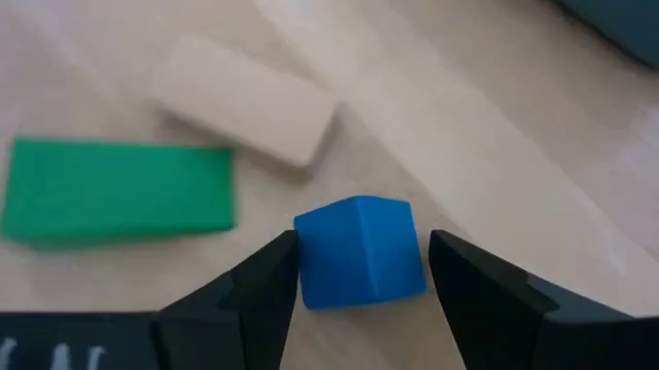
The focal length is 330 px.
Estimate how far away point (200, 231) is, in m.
0.098
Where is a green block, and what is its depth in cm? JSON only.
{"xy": [97, 191], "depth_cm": 8.8}
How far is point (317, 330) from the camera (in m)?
0.096
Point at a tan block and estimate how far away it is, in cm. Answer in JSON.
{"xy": [266, 109], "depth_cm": 9.9}
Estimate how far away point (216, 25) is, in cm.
11.8
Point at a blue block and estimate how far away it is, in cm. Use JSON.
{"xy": [360, 255], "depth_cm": 8.4}
